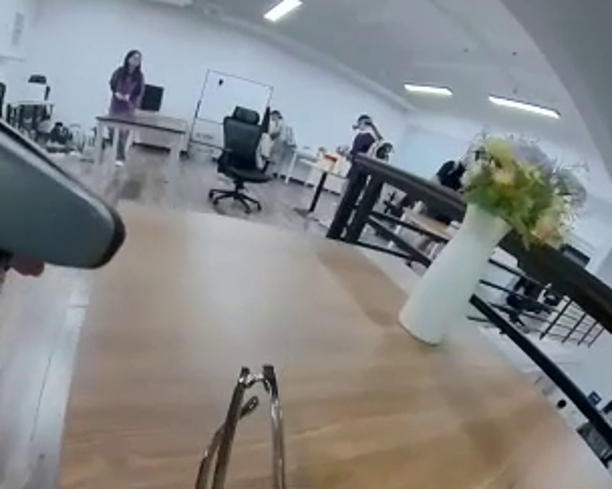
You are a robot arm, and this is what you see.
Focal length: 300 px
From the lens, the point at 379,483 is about 200 mm away.
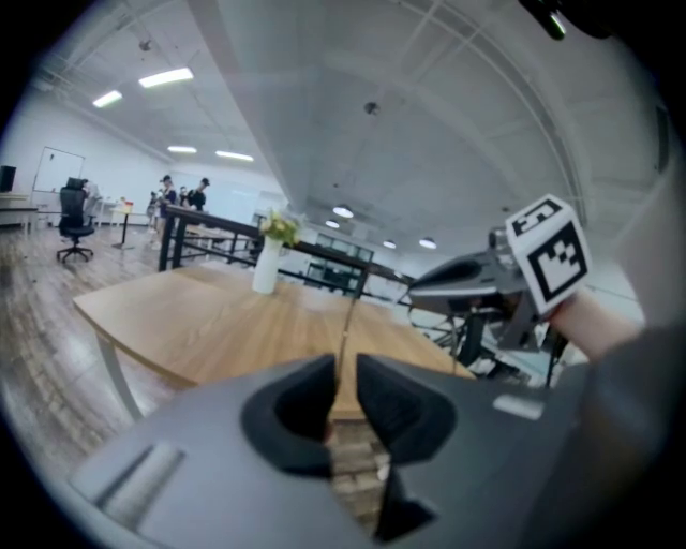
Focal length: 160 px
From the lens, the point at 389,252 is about 7261 mm away.
